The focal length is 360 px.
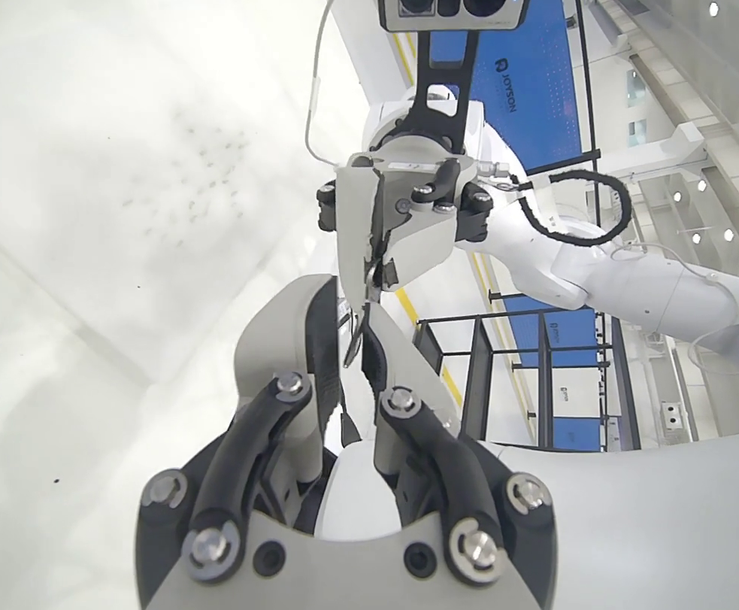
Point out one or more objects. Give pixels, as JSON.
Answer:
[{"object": "thin metal key", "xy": [356, 344]}]

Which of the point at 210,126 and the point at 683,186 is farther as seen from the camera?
the point at 683,186

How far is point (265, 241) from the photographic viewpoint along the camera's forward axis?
1.122 feet

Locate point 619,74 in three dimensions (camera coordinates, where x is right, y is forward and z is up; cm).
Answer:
(416.0, 592.5, 382.8)

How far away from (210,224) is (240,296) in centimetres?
6.5

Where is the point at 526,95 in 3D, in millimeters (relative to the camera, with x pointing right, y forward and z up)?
(1138, 2626, 1512)

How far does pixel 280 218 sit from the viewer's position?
36.4 centimetres

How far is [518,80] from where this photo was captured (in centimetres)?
256.1

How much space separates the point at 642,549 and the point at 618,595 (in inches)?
1.66

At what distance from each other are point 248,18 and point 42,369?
1.174ft

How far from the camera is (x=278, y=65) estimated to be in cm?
37.4

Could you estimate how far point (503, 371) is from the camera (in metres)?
4.843

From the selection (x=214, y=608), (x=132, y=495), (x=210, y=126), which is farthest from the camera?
(x=210, y=126)

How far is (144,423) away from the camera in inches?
8.88

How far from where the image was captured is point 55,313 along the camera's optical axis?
18.5cm

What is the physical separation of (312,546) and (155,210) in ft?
0.832

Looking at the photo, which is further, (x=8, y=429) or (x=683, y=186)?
(x=683, y=186)

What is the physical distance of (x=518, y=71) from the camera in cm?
252.1
